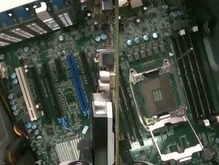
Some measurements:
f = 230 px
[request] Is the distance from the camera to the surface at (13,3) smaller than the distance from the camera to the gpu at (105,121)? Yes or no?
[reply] no
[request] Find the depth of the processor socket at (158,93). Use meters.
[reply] Around 0.381 meters.
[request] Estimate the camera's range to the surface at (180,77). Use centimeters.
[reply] About 38.3 centimeters.
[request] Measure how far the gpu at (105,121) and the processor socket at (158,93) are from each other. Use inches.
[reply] Estimated: 10.3 inches.
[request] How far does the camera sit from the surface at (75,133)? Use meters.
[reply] 0.378 meters or so.
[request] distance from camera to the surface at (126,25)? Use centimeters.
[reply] Approximately 37.2 centimeters.
